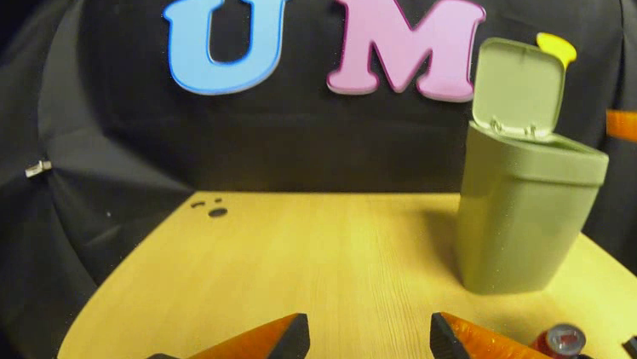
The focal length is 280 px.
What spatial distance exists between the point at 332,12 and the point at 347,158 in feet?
1.348

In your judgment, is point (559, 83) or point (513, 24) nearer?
point (559, 83)

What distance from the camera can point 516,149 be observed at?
0.274 m

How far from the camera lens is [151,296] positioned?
1.255ft

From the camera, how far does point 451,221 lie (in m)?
0.592

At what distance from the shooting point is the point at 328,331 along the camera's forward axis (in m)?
0.326

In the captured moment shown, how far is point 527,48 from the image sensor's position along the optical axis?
0.346 metres

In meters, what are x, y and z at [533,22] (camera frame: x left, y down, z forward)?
(-0.537, -0.505, 0.439)

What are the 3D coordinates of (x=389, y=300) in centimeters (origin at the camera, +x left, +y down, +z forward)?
(-10.5, 21.4, 37.5)

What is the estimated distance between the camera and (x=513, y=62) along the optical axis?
36.8 centimetres

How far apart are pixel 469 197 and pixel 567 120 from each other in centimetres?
57.9

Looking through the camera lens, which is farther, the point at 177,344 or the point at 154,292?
the point at 154,292

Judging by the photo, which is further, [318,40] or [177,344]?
[318,40]

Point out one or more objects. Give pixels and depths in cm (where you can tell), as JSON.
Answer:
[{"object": "wooden table", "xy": [331, 256], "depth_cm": 49.7}, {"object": "green desktop bin", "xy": [527, 231], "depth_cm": 30.5}, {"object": "pop can", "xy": [562, 339]}]

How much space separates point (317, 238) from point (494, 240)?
35.0 cm

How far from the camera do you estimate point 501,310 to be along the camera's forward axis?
30.9cm

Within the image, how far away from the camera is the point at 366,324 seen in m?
0.332

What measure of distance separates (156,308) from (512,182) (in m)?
0.591
